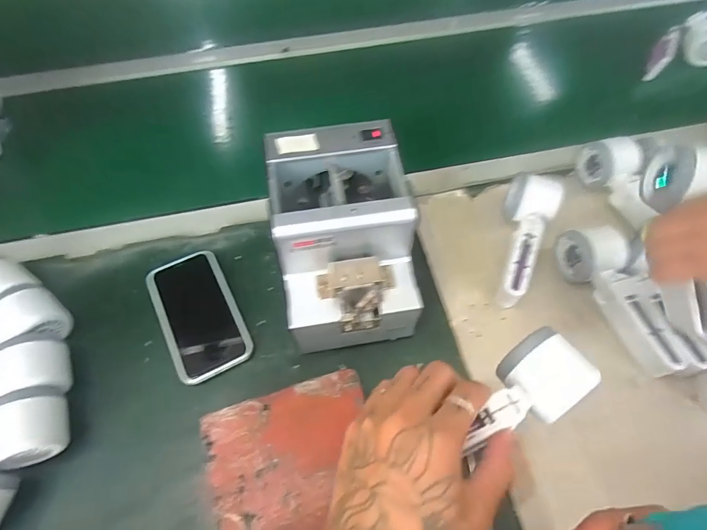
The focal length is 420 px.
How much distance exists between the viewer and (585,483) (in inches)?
14.82

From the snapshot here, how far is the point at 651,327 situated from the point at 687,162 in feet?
0.525

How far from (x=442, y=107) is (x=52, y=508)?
2.454 feet

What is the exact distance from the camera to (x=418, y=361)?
44.6cm

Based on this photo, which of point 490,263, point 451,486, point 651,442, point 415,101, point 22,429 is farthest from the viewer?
point 415,101

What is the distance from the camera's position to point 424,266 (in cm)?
49.6

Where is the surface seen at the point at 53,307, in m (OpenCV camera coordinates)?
(-0.314, 0.044, 0.438)

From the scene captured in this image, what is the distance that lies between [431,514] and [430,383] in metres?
0.075

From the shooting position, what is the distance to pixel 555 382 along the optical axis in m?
0.311

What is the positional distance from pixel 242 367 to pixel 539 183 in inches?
15.62

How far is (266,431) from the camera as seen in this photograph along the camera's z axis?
14.40 inches

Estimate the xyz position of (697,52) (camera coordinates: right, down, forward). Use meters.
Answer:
(0.548, -0.338, 0.667)

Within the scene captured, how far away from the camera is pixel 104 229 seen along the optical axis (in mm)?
522

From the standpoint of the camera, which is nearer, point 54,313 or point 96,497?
point 96,497

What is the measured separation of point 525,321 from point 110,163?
0.753 metres

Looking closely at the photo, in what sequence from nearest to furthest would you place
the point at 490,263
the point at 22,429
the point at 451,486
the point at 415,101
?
the point at 451,486 < the point at 22,429 < the point at 490,263 < the point at 415,101

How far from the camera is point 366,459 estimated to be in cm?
25.6

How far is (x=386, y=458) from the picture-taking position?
0.804ft

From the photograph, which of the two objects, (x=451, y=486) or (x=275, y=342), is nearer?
(x=451, y=486)

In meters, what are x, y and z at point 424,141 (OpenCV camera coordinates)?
(0.130, -0.225, 0.764)

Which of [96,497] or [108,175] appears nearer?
[96,497]

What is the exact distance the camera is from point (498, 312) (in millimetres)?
468

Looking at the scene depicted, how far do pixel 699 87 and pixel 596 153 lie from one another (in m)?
0.321
